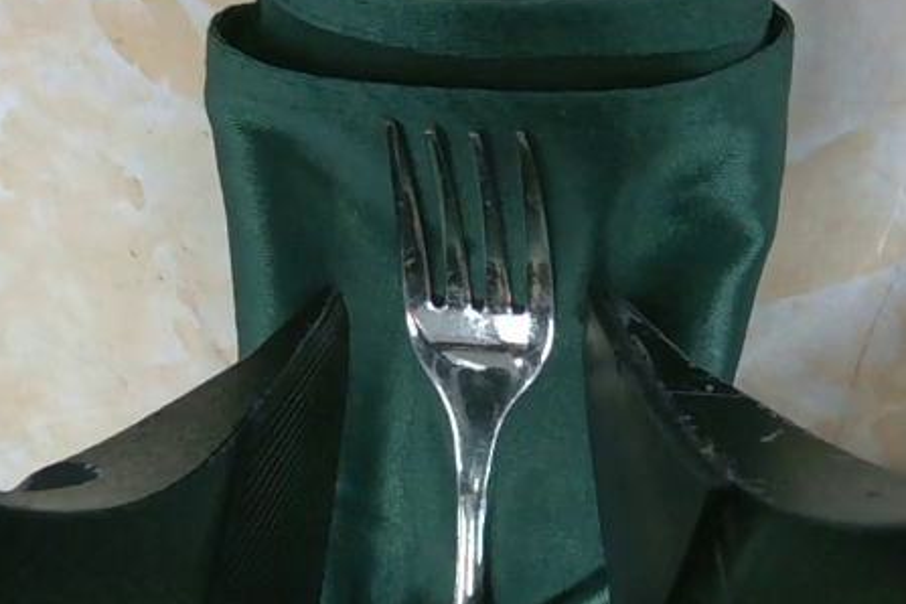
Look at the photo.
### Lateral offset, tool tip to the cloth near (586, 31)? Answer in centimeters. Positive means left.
-1.6

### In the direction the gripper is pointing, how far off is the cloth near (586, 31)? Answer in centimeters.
1.2

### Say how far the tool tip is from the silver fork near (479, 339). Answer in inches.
0.3

